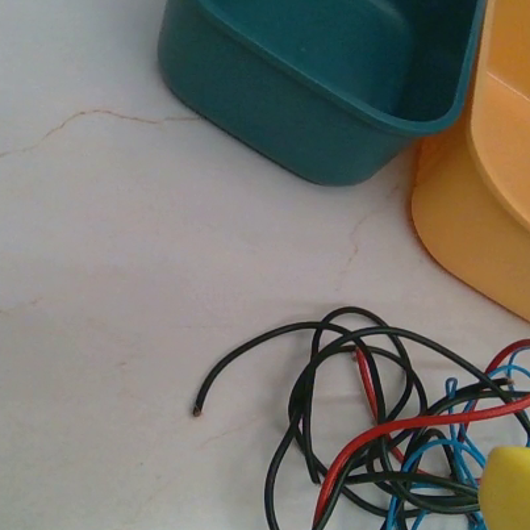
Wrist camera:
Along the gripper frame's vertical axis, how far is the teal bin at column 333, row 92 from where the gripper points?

5.0cm up

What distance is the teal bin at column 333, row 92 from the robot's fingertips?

~18.2cm

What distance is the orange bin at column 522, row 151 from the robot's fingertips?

~38.9cm

